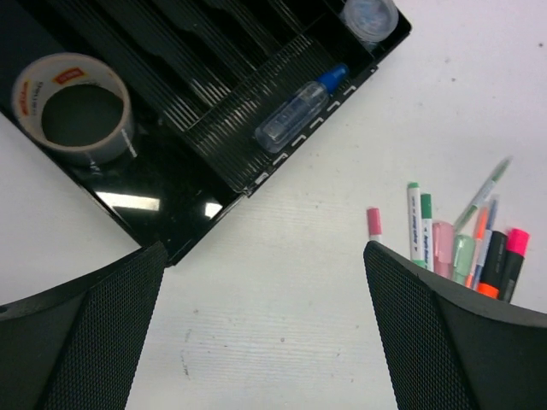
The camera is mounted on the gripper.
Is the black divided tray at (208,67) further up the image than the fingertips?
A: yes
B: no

A: yes

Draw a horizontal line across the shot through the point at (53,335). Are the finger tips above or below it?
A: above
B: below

A: above

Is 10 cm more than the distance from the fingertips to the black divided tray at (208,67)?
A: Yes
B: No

B: No

